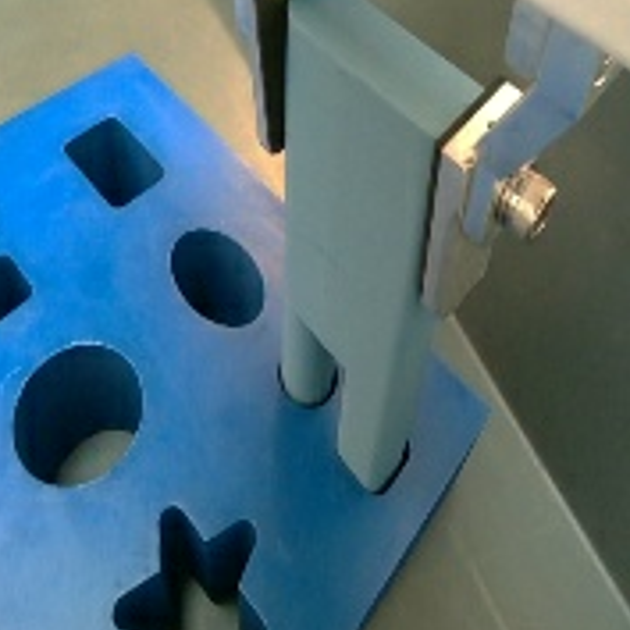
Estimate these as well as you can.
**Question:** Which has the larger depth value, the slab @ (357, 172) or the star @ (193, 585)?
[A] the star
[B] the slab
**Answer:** A

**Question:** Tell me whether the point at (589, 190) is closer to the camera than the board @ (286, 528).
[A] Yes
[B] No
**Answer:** B

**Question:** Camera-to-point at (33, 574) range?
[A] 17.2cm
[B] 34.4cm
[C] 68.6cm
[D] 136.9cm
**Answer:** A

